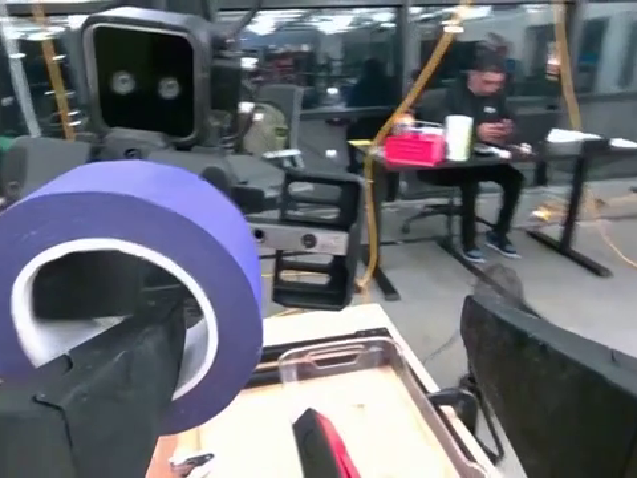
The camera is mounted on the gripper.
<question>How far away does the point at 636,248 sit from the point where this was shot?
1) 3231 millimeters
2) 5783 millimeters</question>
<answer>1) 3231 millimeters</answer>
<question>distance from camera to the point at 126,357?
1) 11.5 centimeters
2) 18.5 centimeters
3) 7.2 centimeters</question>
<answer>3) 7.2 centimeters</answer>
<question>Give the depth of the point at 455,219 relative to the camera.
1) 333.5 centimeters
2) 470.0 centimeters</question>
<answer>1) 333.5 centimeters</answer>
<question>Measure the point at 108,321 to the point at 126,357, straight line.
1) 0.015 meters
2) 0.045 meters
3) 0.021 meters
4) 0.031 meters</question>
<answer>2) 0.045 meters</answer>
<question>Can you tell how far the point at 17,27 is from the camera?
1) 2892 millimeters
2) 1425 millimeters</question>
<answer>1) 2892 millimeters</answer>
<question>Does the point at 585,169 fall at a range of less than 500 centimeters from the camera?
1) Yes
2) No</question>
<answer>1) Yes</answer>
